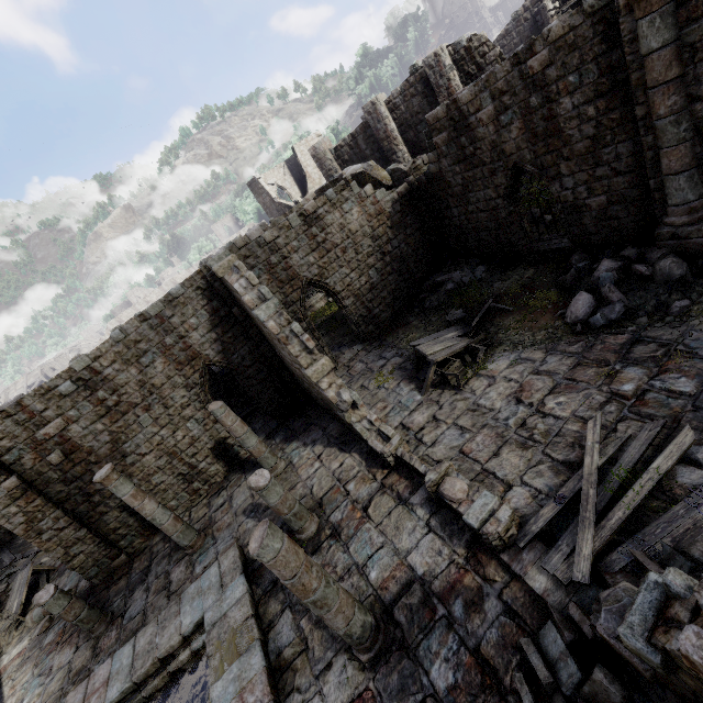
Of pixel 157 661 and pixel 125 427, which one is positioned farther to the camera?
pixel 125 427

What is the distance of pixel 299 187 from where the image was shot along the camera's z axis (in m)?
37.6

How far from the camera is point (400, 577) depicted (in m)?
7.07

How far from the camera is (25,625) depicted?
1330cm

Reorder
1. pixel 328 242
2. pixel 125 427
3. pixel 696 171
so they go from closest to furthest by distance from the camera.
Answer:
pixel 696 171 → pixel 125 427 → pixel 328 242

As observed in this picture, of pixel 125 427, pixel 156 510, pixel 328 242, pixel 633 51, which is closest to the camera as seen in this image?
pixel 633 51

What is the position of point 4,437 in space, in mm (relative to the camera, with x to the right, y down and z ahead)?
(-11161, 2777, 11320)

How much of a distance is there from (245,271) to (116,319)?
55.1 metres

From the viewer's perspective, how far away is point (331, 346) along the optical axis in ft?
63.0

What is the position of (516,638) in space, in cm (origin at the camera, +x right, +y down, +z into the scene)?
(251, 435, 533)

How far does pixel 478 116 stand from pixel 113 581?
67.2 ft

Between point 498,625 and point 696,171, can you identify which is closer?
point 498,625

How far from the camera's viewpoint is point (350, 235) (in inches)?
603

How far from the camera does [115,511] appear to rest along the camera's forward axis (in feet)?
43.0

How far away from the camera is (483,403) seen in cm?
966

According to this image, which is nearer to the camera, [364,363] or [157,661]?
[157,661]

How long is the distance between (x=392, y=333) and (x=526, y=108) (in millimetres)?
9180

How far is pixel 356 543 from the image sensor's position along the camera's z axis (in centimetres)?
832

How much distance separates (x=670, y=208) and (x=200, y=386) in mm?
15472

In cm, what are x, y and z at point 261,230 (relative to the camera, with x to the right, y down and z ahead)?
(-348, -472, 1366)

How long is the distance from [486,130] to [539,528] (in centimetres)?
1183

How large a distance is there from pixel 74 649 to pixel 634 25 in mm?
21859

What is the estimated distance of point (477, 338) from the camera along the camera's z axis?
11.3 metres
